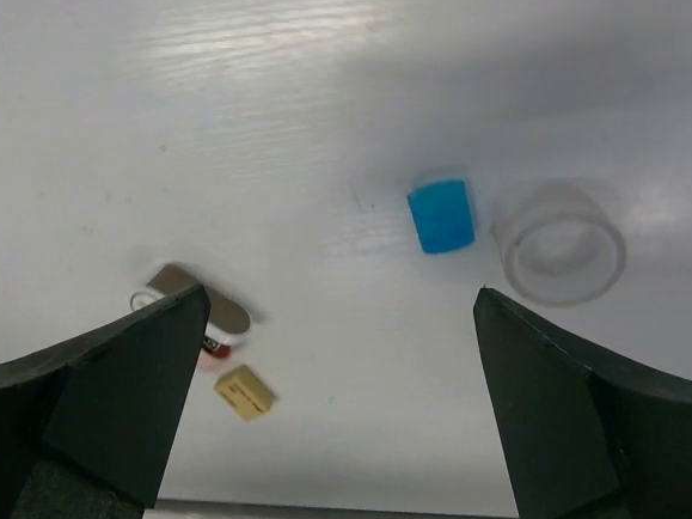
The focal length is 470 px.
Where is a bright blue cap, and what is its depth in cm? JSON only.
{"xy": [440, 209], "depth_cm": 21.6}
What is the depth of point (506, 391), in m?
0.12
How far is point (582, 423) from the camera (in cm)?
7.9
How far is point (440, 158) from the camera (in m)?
0.21
